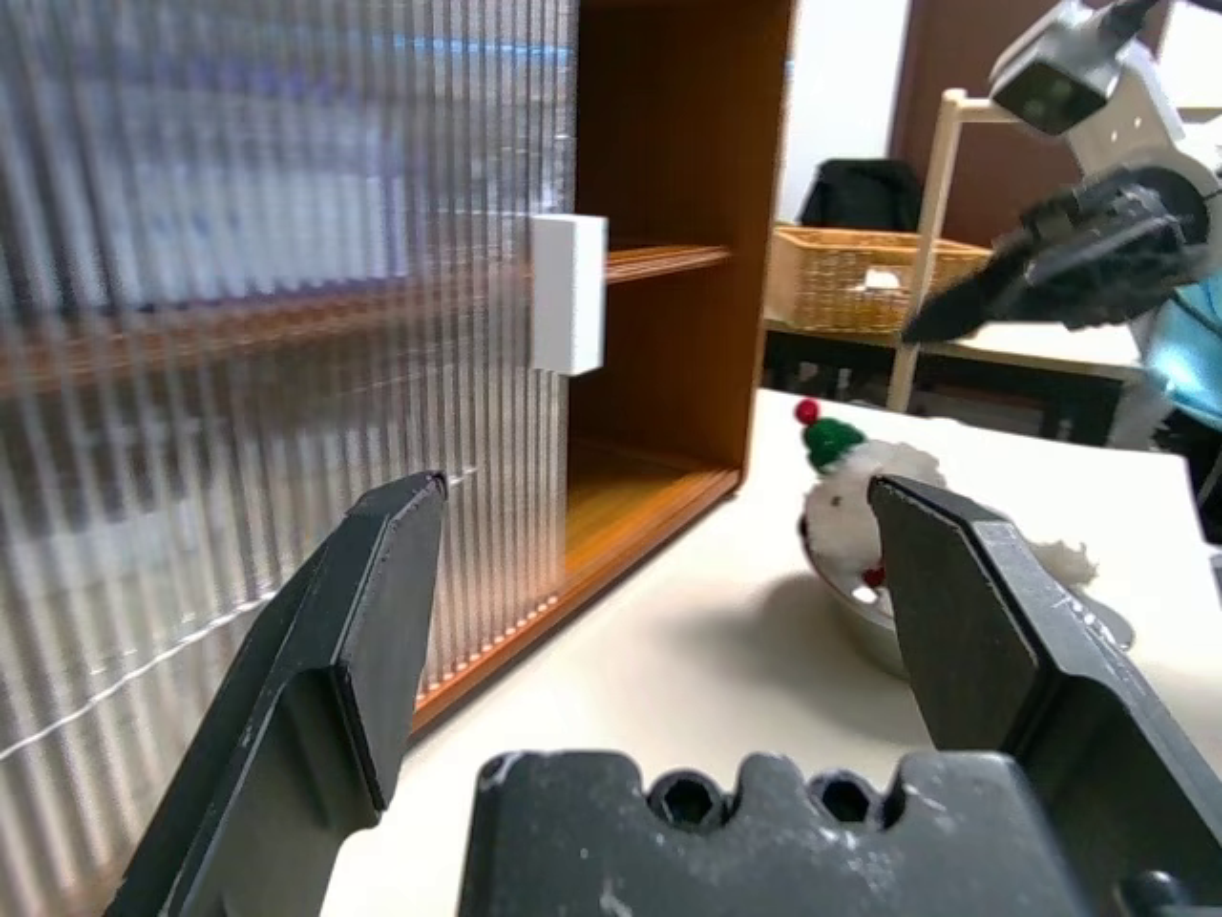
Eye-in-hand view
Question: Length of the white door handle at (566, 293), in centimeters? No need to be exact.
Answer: I'd guess 6 centimeters.

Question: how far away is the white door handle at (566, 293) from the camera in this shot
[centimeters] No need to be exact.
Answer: Depth: 29 centimeters.

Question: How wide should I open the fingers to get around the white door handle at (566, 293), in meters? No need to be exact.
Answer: About 0.03 meters.

